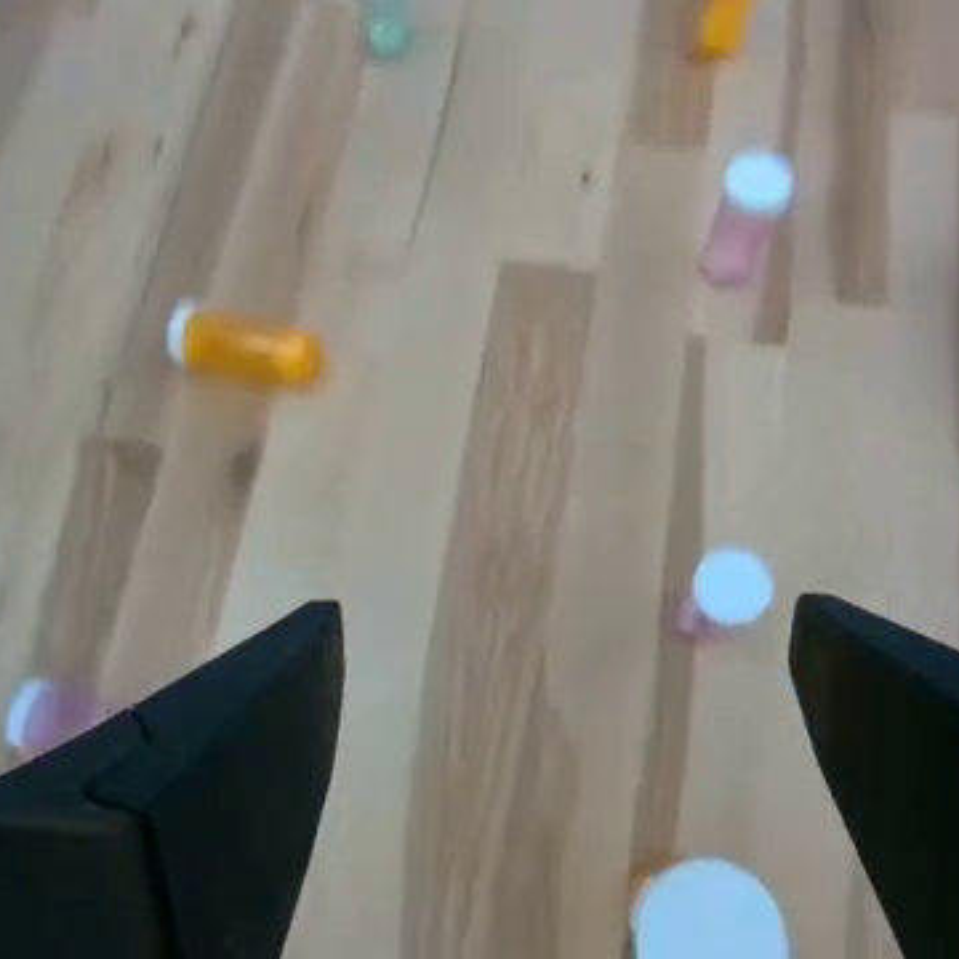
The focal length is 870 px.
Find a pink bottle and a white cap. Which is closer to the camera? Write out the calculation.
Pink bottle: pixel (760, 174), depth ~ 34.6 cm
White cap: pixel (707, 915), depth ~ 26.4 cm
Depths: 26.4 < 34.6
Closer to the camera: white cap
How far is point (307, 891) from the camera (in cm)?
32.3
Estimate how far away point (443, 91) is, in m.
0.440
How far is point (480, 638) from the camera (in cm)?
35.1
